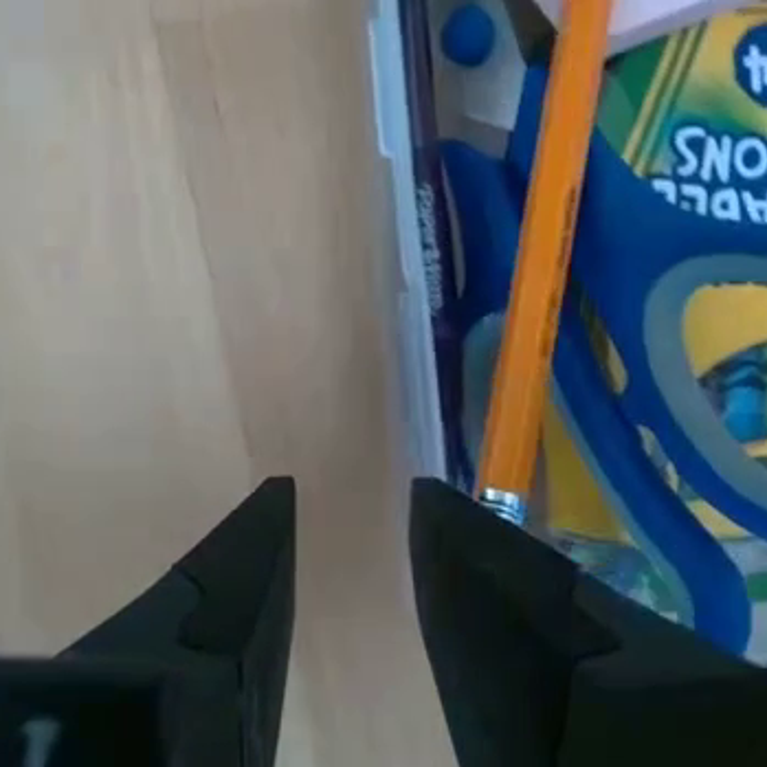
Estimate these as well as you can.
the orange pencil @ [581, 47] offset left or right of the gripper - right: 3.9 cm
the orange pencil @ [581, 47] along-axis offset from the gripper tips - 3.5 cm
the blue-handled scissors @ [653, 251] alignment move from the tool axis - right: 5.2 cm; up: 3.7 cm
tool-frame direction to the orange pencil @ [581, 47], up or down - up
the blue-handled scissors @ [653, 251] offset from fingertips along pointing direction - 2.6 cm
